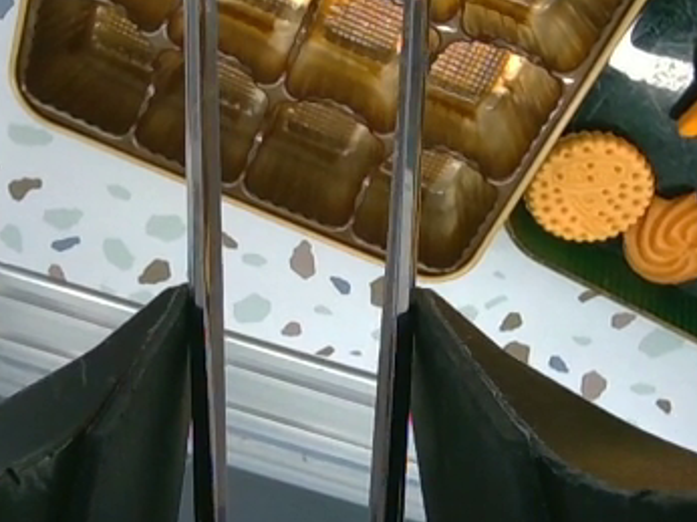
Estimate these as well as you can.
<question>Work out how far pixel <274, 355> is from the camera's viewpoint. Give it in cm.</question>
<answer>40 cm</answer>
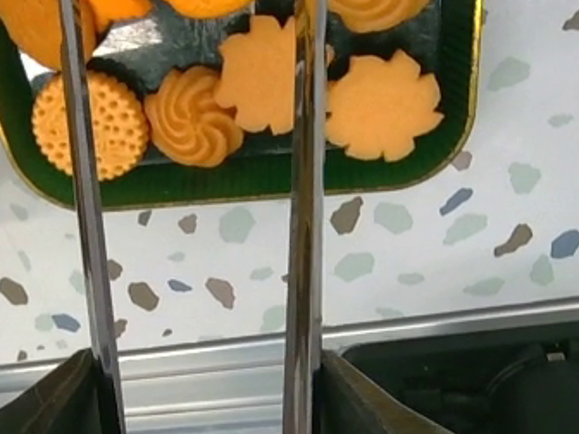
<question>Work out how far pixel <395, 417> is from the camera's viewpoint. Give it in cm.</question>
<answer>10 cm</answer>
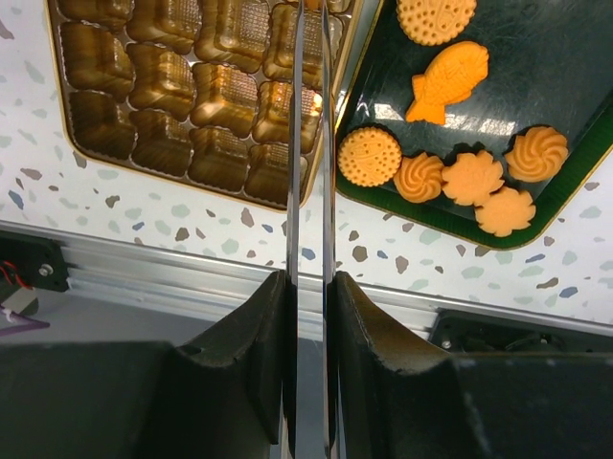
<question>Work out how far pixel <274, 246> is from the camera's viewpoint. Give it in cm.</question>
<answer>37 cm</answer>
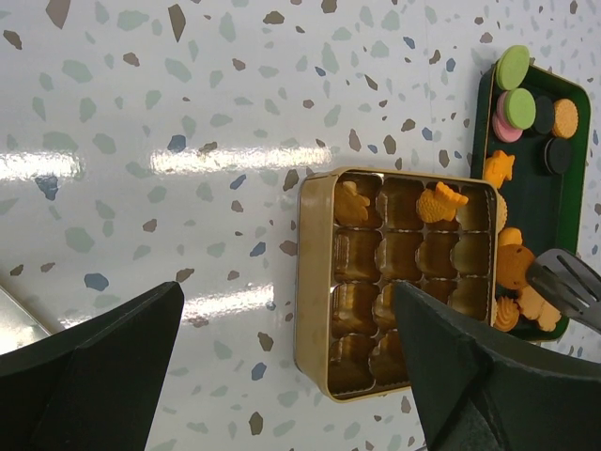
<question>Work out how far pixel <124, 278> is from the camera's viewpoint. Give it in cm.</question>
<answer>26 cm</answer>
